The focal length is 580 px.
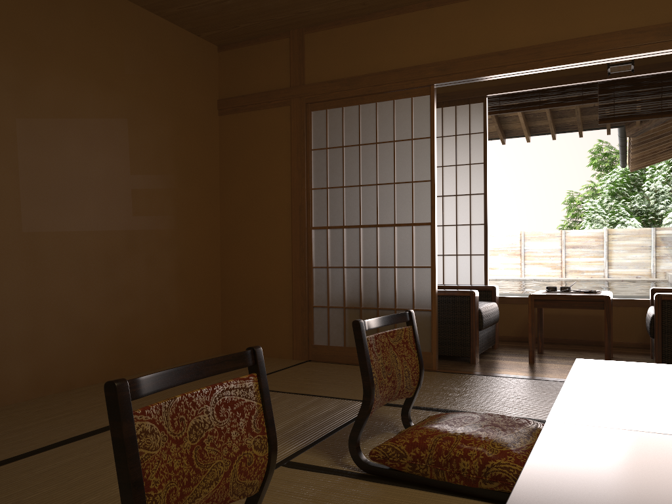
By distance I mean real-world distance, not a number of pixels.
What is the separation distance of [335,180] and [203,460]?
712 cm

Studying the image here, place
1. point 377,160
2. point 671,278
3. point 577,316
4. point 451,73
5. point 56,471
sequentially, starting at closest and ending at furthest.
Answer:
point 56,471 → point 451,73 → point 377,160 → point 577,316 → point 671,278

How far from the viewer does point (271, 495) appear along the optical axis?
1.88 metres

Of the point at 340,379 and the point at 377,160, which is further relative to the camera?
the point at 377,160

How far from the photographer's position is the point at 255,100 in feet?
14.9

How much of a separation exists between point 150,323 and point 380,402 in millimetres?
2344

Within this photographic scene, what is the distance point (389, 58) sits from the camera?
13.3 feet

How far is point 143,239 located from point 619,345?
394 cm

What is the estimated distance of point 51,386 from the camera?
335cm

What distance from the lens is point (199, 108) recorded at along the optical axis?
4.52m

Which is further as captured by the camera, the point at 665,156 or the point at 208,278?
the point at 665,156

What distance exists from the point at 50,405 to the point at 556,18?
3693 millimetres

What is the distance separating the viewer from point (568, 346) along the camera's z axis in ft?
16.4

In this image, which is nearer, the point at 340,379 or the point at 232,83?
the point at 340,379

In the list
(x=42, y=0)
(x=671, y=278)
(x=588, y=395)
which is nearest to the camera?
(x=588, y=395)

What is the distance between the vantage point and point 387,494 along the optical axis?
189 cm

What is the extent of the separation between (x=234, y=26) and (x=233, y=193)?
1.25 m

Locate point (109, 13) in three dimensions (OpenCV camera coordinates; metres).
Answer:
(-1.45, -1.61, 3.73)

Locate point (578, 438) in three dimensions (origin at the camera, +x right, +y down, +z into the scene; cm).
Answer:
(55, 39, 131)

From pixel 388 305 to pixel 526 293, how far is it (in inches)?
64.0

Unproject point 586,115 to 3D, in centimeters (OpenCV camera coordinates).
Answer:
(275, -162, 639)

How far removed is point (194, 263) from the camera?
4.46 meters

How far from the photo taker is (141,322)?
13.0ft
